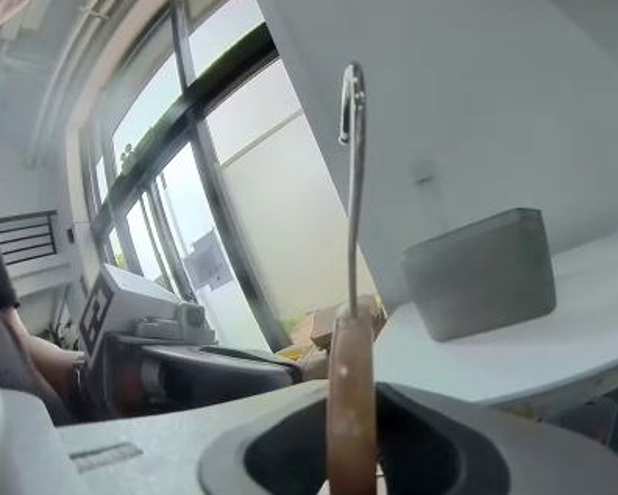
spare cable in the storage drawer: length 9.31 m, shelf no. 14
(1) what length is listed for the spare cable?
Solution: 9.31 m
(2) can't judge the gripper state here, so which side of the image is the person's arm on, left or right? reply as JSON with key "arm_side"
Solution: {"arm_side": "left"}
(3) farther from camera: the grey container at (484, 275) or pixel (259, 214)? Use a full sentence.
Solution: Out of the grey container at (484, 275) and pixel (259, 214), the one further from the camera is pixel (259, 214).
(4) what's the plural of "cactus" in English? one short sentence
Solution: The plural of "cactus" is "cacti" or "cactuses".
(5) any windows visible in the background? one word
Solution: Yes
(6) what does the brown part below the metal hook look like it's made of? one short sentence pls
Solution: It looks like it's made of wood.
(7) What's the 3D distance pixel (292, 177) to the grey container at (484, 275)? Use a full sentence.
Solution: distance from pixel (292, 177) to the grey container at (484, 275) is roughly 135.4 cm
